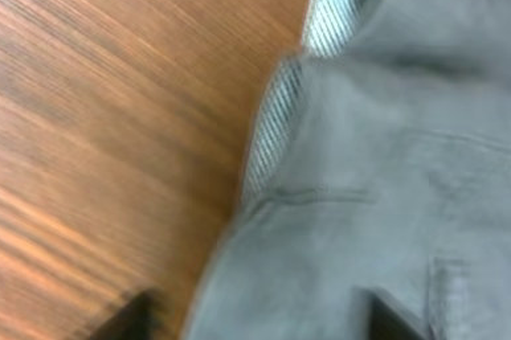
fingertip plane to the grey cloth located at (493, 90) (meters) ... 0.104
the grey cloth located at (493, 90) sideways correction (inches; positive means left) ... -3.9
